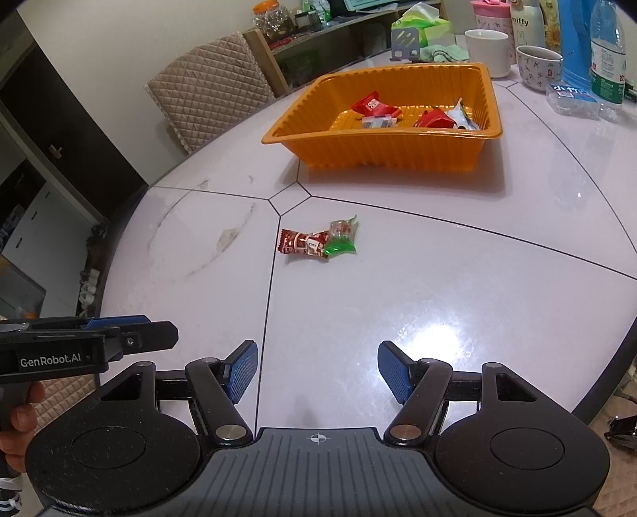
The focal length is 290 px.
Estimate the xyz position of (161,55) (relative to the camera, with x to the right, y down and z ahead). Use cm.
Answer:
(-69.5, -97.1, 91.2)

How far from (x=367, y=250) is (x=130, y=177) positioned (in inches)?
118.03

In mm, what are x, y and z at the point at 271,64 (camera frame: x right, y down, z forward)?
(-166, -754, 865)

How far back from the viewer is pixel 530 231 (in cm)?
22.2

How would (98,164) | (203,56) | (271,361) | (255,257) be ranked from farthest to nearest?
(98,164)
(203,56)
(255,257)
(271,361)

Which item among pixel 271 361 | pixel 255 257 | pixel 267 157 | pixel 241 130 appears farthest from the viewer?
pixel 241 130

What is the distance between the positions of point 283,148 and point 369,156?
0.594ft

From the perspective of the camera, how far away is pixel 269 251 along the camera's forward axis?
0.324 meters

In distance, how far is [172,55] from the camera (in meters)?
0.938

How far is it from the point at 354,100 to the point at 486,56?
26.1 cm

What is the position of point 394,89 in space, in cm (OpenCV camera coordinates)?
(11.7, -28.5, 38.3)

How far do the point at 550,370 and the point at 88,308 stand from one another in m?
2.490

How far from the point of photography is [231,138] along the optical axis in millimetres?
555

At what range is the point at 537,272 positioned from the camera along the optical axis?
0.202 meters

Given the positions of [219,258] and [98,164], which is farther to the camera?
[98,164]

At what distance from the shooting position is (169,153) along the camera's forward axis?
1262mm

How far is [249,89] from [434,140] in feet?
3.434

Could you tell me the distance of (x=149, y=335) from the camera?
0.540 ft

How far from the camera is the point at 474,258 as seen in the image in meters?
0.232

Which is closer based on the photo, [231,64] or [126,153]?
[231,64]

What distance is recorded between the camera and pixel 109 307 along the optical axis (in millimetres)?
397

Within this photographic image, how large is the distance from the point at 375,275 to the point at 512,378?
191mm
